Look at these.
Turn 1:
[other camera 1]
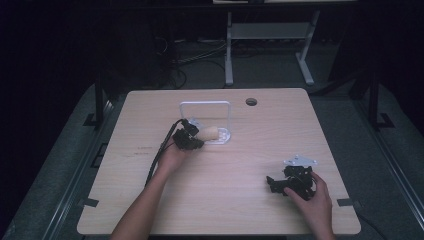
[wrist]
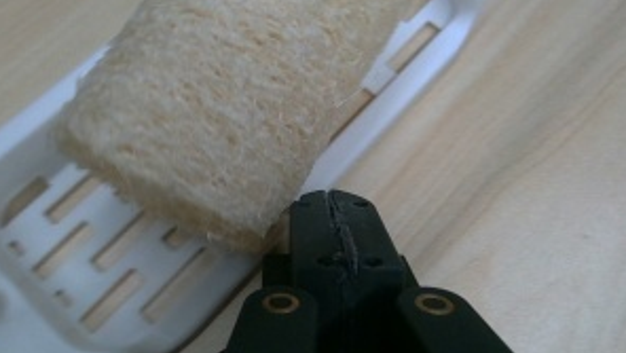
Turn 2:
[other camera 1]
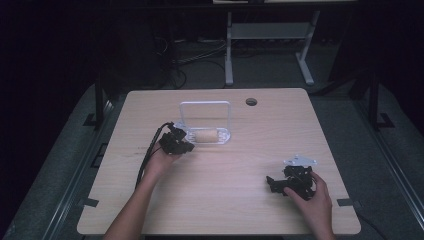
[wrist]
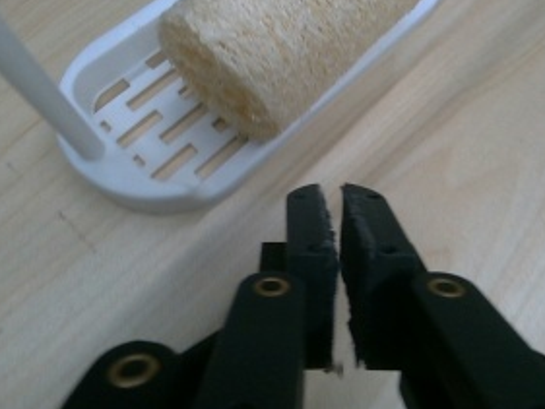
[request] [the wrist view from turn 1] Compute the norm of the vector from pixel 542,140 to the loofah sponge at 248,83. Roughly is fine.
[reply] 94 mm
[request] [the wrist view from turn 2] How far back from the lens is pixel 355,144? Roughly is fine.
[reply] 146 mm
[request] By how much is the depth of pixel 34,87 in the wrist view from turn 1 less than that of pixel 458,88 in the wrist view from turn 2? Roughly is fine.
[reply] 27 mm
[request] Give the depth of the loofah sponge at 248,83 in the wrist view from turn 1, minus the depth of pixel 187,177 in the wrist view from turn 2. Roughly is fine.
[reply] -59 mm
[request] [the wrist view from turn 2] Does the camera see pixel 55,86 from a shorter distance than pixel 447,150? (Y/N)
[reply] Y
